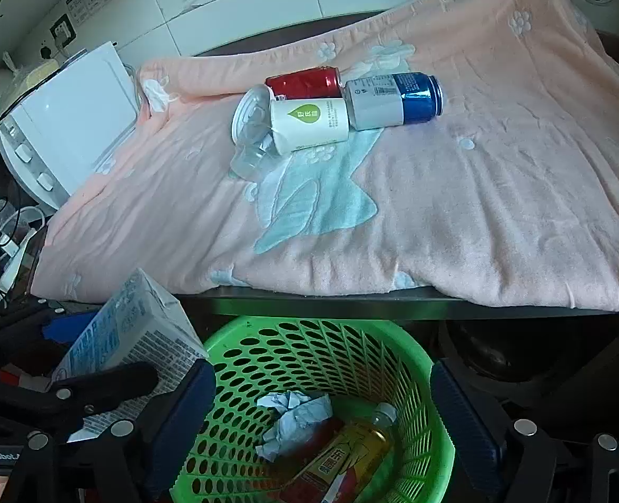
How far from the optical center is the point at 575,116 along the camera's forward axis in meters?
0.316

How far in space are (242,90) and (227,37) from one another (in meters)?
0.137

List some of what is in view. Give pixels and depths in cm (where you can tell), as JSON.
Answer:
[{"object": "blue-silver can", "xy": [394, 101], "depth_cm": 33.4}, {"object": "pink blanket", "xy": [480, 183], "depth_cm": 27.4}, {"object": "white appliance", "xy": [69, 118], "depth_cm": 44.6}, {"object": "clear plastic cup", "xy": [252, 150]}, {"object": "red can", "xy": [306, 82], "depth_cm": 42.0}, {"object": "basket", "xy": [269, 340], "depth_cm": 34.8}]

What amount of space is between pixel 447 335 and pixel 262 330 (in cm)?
40.8

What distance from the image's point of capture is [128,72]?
0.575m

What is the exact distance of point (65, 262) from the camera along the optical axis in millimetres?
385

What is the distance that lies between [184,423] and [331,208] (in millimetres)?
245

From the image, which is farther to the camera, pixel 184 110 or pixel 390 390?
pixel 184 110

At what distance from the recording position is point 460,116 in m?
0.362

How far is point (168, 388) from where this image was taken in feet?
0.473

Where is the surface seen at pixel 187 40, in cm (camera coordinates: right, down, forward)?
(-26.9, -47.1, 57.0)

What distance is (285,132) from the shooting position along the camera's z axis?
343 mm

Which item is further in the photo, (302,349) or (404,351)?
(302,349)

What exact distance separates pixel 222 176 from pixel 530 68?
51.2cm

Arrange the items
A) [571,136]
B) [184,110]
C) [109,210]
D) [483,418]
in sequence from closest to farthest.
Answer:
[483,418], [571,136], [109,210], [184,110]

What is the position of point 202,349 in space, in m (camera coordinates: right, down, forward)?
(-0.054, 0.049, 0.152)

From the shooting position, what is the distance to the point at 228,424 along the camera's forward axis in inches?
13.56

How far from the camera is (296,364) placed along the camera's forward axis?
0.390 metres
